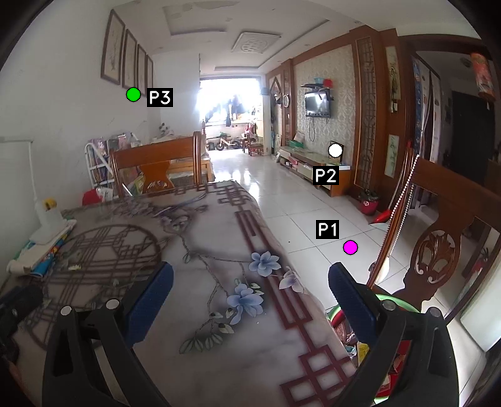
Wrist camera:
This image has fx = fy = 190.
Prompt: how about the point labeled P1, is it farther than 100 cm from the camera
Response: Yes

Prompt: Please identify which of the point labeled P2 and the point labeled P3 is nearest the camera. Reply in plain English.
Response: Between the point labeled P2 and the point labeled P3, the one that comes first in depth is the point labeled P3.

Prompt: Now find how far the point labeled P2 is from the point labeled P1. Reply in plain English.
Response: The segment joining the point labeled P1 and the point labeled P2 has a length of 176 cm.

